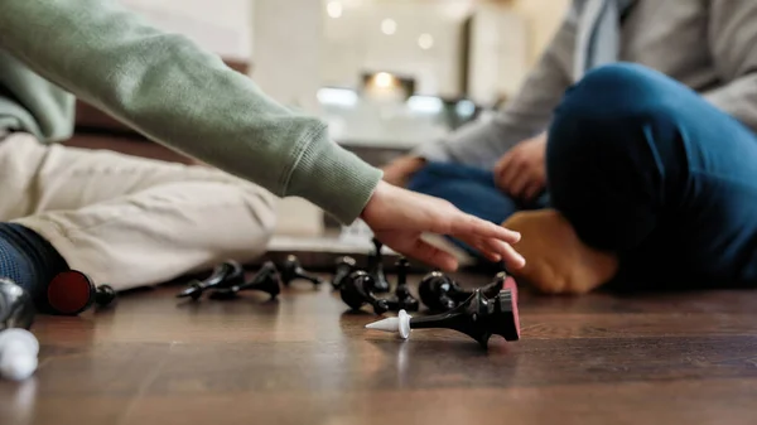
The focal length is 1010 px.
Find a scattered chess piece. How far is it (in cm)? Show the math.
Pixel: (467, 317)
Endpoints: (366, 327), (516, 310)
Size in pixels = sqrt((516 - 366)**2 + (327 - 310)**2) = 151 px
Actual size ~ 7.5 cm
Depth = focal length * actual size / size in pixels = 1010 * 7.5 / 151 = 50.2 cm
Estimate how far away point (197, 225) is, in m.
0.679
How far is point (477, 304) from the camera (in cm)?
50.2
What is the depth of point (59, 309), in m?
0.552
